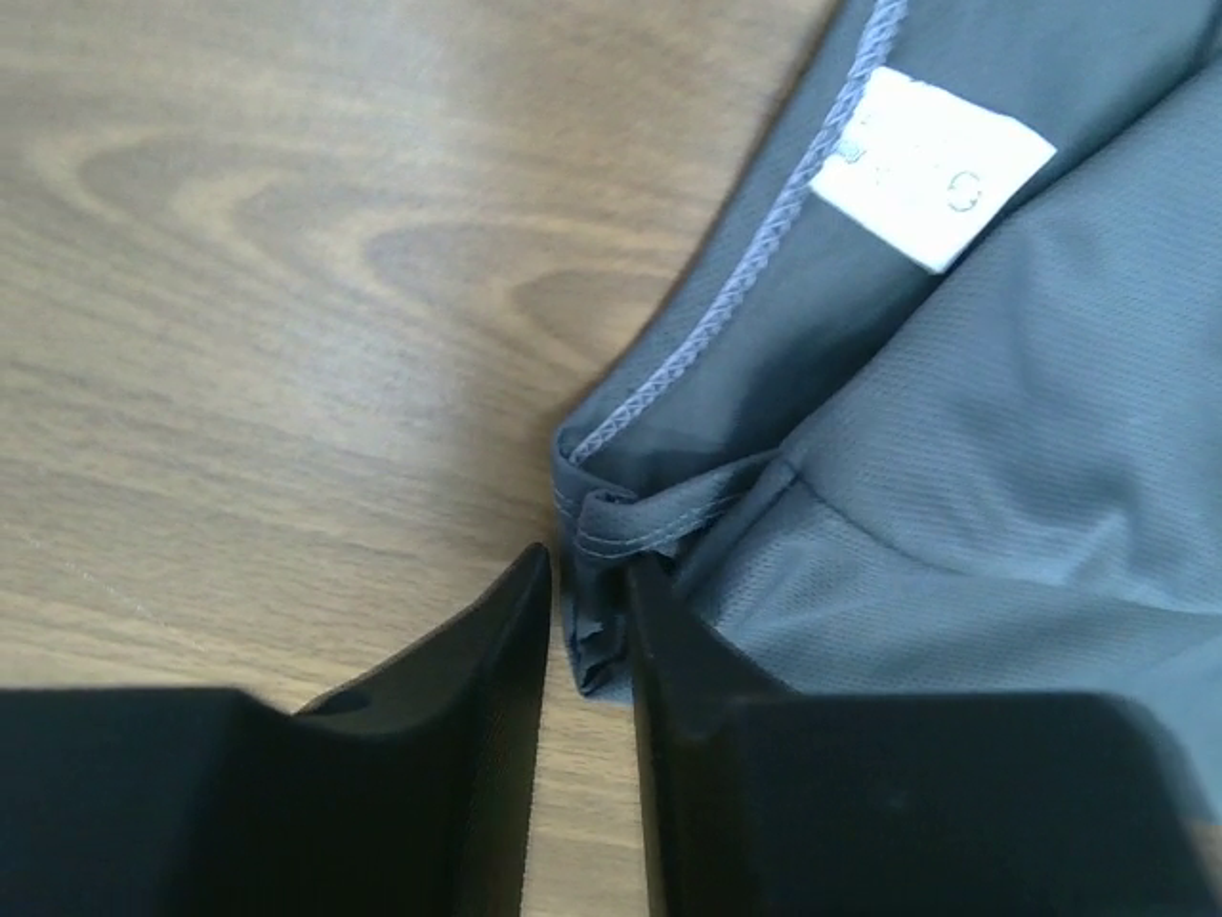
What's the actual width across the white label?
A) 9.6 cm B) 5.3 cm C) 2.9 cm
C)
